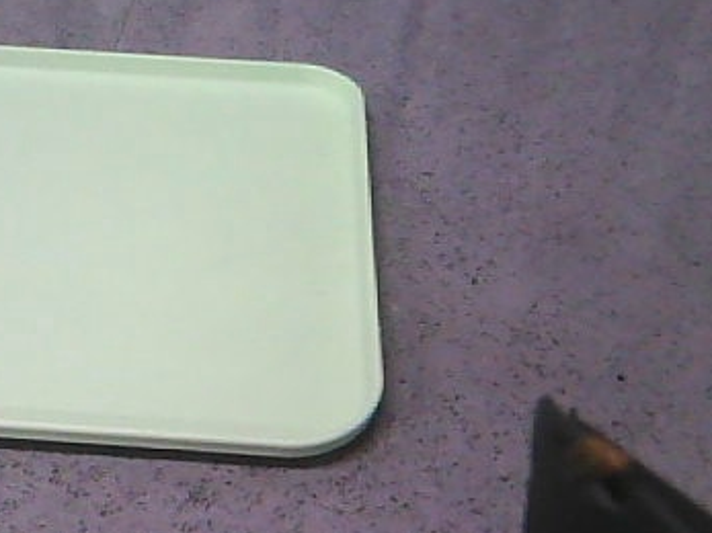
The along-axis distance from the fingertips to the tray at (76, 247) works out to 29.7 cm.
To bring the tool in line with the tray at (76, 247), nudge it left.
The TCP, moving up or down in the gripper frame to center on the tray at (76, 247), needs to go 8.6 cm down.
